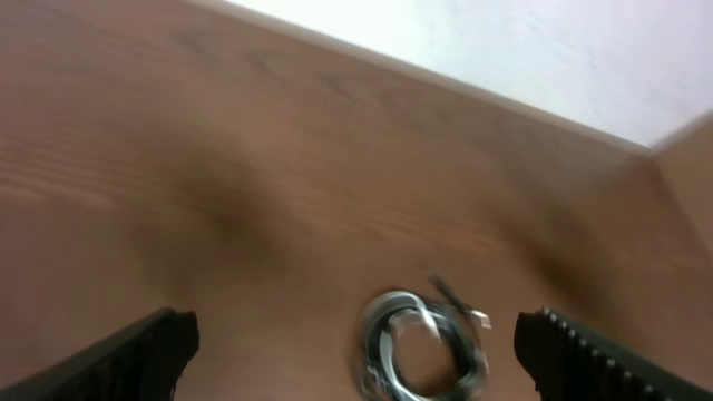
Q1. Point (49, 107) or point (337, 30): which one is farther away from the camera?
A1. point (337, 30)

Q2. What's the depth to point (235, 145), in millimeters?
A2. 418

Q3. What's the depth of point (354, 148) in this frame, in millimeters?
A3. 496

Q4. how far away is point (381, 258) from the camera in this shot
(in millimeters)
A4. 425

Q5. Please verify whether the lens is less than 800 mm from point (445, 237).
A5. yes

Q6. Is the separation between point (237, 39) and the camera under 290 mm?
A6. no

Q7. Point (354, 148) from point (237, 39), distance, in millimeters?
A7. 227

